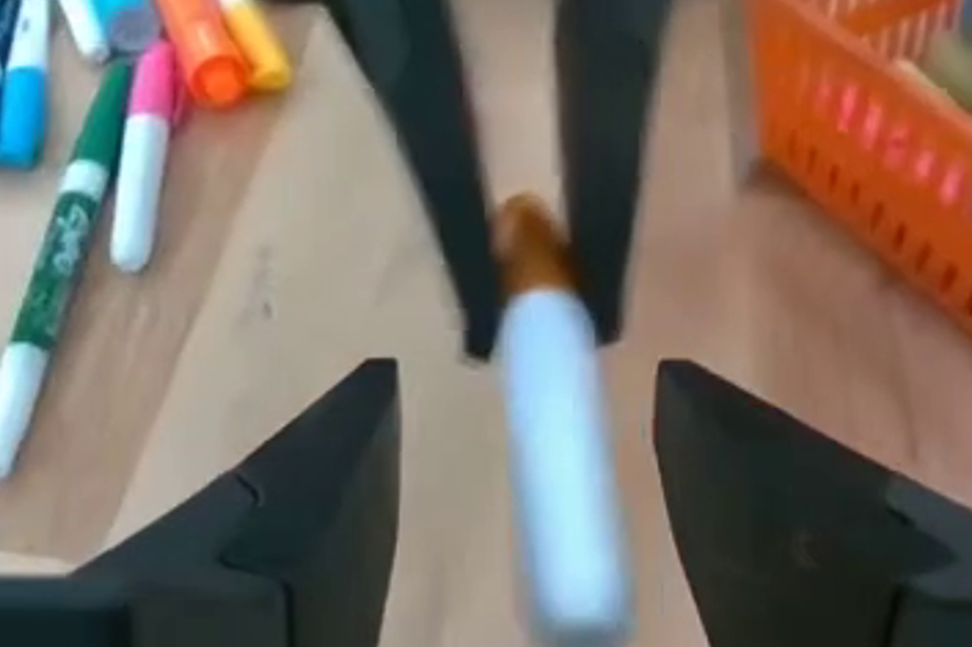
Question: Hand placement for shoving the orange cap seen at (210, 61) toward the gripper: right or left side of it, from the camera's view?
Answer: Left.

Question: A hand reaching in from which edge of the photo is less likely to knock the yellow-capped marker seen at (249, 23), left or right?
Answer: Right.

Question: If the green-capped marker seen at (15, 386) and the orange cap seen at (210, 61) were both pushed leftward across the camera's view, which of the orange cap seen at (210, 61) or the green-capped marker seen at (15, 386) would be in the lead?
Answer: The green-capped marker.

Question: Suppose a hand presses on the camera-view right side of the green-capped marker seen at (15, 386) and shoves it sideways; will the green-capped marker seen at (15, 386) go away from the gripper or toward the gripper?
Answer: Away from the gripper.

